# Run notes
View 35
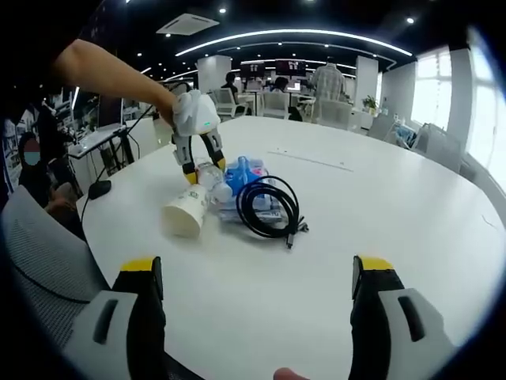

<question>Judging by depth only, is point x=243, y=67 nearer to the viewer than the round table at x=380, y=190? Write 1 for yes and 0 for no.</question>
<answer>0</answer>
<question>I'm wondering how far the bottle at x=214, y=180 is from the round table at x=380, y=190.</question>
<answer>about 42.7 cm</answer>
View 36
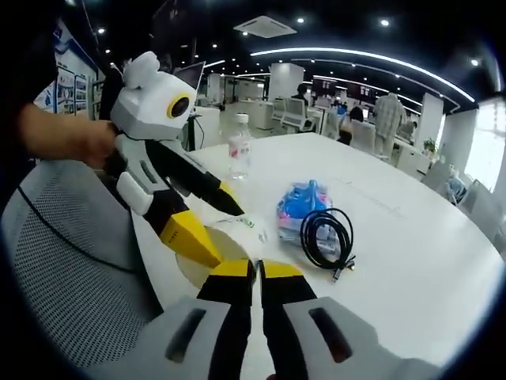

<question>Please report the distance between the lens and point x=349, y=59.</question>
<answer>about 336.0 cm</answer>
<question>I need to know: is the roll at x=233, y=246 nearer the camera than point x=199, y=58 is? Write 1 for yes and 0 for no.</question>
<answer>1</answer>
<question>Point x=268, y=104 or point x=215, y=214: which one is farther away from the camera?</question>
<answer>point x=268, y=104</answer>
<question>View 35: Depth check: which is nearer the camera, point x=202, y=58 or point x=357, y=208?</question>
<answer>point x=357, y=208</answer>
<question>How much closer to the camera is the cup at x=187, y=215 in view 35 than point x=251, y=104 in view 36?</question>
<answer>424.4 cm</answer>
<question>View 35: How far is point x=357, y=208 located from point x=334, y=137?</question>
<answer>about 55.4 cm</answer>
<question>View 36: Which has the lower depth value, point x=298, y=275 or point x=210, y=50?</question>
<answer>point x=298, y=275</answer>
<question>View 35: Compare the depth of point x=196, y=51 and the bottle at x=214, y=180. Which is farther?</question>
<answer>point x=196, y=51</answer>
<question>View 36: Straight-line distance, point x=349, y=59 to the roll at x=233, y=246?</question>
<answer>about 586.0 cm</answer>
